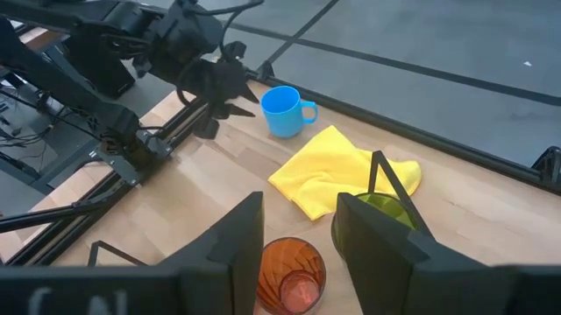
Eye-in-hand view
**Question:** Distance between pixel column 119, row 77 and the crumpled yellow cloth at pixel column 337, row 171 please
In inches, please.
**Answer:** That's roughly 111.4 inches.

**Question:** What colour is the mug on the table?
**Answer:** Bright blue

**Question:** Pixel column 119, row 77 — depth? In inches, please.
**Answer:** It's 107.3 inches away.

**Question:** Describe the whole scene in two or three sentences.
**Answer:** A camera looks down past dark gripper fingers at a light wooden tabletop holding a blue mug, a yellow cloth, a green rounded container and a reddish-brown see-through cup. Another black robot arm with cables reaches in from the upper left. Black rails run along the table's edges, and a grey floor shows beyond them.

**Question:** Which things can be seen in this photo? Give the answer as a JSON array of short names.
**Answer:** ["mug", "cloth", "green rounded container", "reddish-brown see-through cup", "robot arm", "gripper fingers", "wooden tabletop", "black metal rails", "cables", "grey floor"]

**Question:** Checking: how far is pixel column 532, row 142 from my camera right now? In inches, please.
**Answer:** 59.6 inches from the camera.

